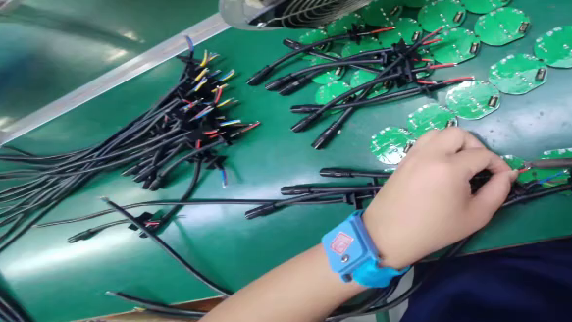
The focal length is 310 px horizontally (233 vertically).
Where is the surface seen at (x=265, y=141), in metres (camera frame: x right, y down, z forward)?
(-0.021, -0.029, 0.378)

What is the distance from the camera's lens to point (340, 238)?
0.201 metres

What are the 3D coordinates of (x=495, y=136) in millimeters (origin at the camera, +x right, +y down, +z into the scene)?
(161, -21, 210)

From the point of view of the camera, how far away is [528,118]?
0.191 m

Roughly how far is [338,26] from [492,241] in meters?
0.305

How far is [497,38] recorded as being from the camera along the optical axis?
19.8 centimetres

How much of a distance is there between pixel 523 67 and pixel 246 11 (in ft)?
0.708

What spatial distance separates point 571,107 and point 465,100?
81 mm

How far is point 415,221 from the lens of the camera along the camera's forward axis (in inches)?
7.07

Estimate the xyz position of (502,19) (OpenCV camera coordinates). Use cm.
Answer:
(17.0, -15.3, 19.4)

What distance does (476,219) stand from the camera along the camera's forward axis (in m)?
0.176

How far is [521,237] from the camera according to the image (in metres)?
0.204

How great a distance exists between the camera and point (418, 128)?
9.89 inches

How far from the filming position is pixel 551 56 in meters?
0.172

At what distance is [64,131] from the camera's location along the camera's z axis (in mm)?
689
